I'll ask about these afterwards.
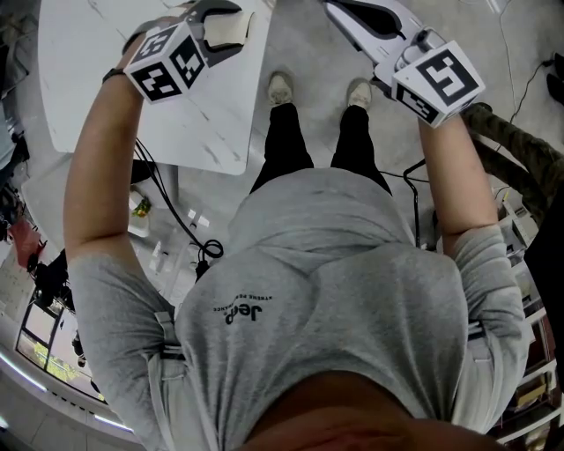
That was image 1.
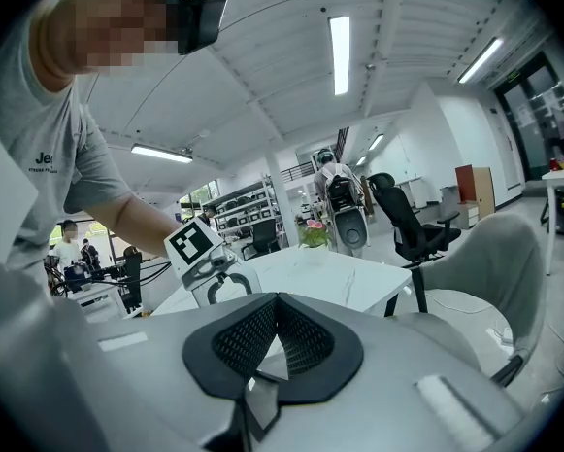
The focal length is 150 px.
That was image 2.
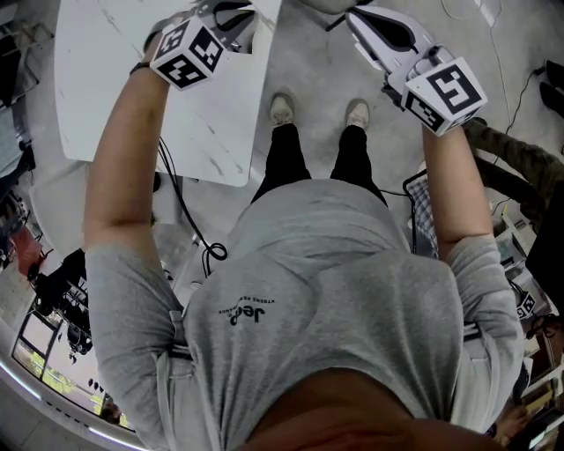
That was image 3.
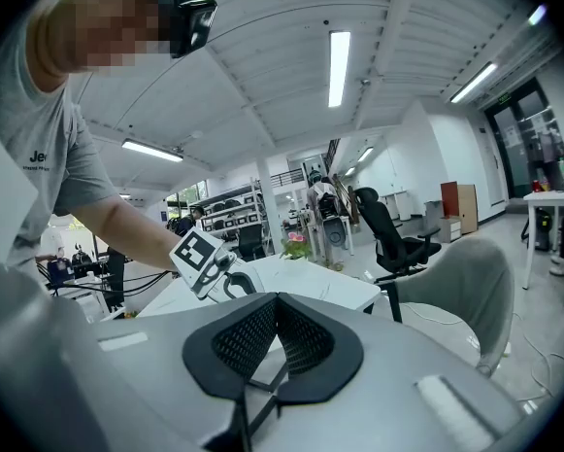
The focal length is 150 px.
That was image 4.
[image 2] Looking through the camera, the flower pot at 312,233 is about 50 cm away.
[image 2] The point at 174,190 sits 416 cm from the camera.
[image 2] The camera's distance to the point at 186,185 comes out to 428 cm.
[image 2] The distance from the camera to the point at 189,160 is 249 cm.
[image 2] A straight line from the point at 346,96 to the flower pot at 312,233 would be 323 cm long.
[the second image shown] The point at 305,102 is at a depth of 222 cm.
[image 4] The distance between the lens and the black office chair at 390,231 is 108 cm.
